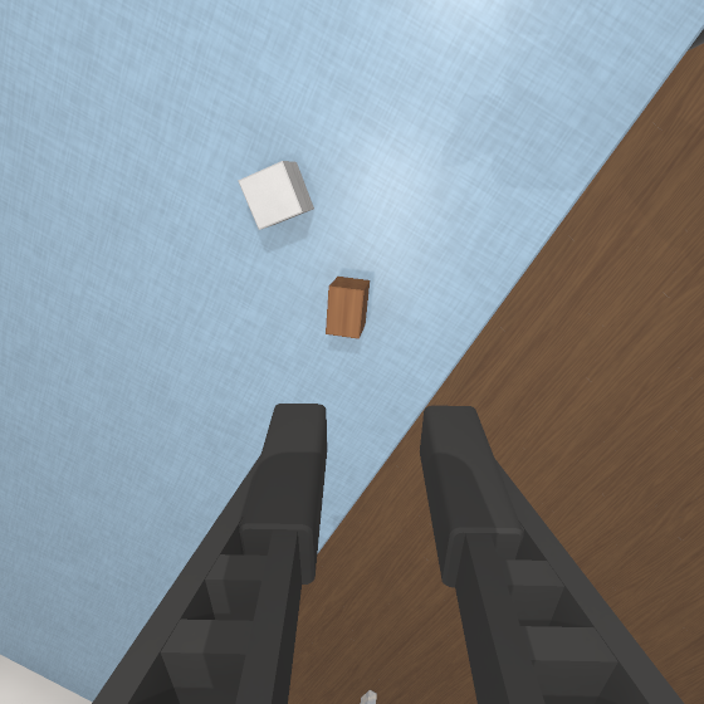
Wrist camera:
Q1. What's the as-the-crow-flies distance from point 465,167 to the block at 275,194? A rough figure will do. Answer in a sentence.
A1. My estimate is 129 mm.

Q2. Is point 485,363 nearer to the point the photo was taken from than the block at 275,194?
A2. no

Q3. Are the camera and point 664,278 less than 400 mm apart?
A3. no

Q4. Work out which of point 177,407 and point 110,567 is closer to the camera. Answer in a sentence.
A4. Point 177,407 is closest.

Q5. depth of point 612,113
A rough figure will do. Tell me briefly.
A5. About 268 mm.

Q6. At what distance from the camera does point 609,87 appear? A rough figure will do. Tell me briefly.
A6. Approximately 264 mm.

